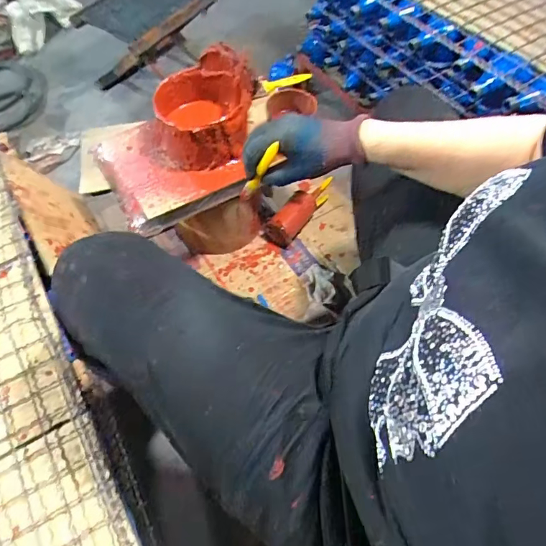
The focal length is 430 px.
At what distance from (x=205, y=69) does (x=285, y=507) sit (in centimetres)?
74.9

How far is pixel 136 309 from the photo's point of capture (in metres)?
0.41

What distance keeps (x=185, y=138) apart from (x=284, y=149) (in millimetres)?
331

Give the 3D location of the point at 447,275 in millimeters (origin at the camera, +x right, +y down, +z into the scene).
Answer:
(108, 2, 267)

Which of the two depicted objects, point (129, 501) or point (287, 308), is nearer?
point (129, 501)

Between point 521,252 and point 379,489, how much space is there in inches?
7.53

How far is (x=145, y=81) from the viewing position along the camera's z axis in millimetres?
1339

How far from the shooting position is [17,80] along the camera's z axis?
4.482ft

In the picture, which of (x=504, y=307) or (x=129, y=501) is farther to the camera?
(x=129, y=501)

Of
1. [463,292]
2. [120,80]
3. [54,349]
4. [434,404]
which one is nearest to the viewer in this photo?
[434,404]

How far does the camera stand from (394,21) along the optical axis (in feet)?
2.79

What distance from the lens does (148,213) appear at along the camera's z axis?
773mm

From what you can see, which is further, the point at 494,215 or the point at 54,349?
the point at 54,349

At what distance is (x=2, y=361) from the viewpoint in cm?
57.4

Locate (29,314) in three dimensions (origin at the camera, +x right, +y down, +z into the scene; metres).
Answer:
(-0.345, 0.058, 0.611)

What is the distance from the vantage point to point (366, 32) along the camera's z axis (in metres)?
0.93

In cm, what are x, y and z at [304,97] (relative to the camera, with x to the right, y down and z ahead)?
(6.0, -33.7, 83.0)

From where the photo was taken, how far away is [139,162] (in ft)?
2.79

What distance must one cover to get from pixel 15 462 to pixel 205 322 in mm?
299

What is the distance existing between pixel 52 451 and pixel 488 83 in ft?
2.79

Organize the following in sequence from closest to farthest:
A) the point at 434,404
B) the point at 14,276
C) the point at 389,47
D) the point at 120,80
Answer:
the point at 434,404 → the point at 14,276 → the point at 389,47 → the point at 120,80

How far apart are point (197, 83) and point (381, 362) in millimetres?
724

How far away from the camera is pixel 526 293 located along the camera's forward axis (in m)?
0.22
